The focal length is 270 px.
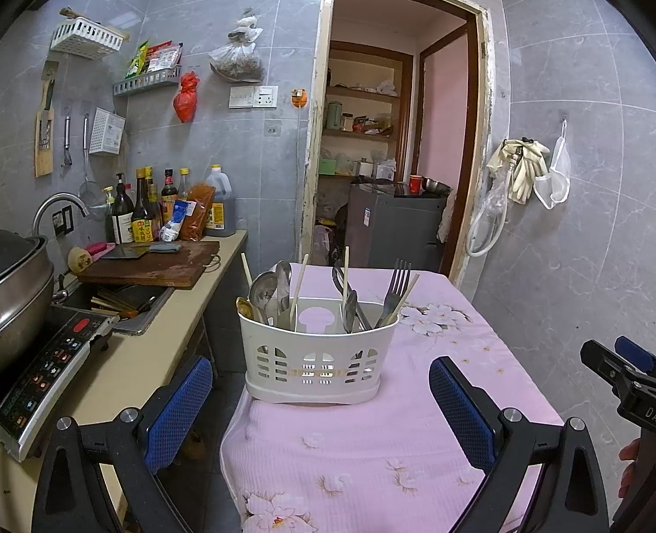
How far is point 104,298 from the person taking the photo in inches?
20.43

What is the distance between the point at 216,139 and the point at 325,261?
1.292 metres

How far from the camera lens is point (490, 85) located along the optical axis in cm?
80.1

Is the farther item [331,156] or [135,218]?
[331,156]

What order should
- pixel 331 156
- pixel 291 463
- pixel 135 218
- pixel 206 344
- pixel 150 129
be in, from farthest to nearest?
pixel 331 156, pixel 206 344, pixel 150 129, pixel 135 218, pixel 291 463

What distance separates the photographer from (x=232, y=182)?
0.892m

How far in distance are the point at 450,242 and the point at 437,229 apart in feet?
0.922

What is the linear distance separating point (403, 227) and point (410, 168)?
2.949ft

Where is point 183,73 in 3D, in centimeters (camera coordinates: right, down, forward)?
(-51.4, -71.3, 68.4)

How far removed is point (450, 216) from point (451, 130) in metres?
0.594

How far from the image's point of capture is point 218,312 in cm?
107.8

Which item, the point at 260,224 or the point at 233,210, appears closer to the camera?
the point at 233,210

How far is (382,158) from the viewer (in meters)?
2.135

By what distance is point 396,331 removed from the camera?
48.5cm

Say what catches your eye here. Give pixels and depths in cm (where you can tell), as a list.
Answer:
- beige counter [151,353]: 34.1 cm
- grey cabinet [395,227]: 141.4 cm
- sink [120,301]: 50.0 cm
- tap [65,196]
- worn doorway [483,123]: 89.0 cm
- cutting board [151,264]: 57.2 cm

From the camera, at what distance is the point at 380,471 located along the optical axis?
227 mm

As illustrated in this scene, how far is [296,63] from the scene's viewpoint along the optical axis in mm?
748

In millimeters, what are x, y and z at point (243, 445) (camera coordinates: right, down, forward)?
(-95, 201, 243)
